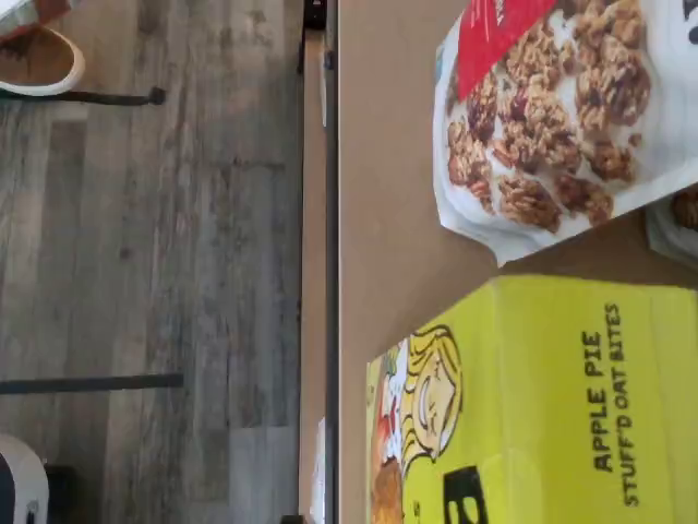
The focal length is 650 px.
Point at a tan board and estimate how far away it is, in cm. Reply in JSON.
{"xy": [393, 218], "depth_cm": 30.8}
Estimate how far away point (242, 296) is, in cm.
101.8
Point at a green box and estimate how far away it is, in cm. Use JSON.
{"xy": [545, 404], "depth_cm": 13.6}
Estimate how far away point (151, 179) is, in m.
1.05
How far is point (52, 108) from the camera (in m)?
1.07
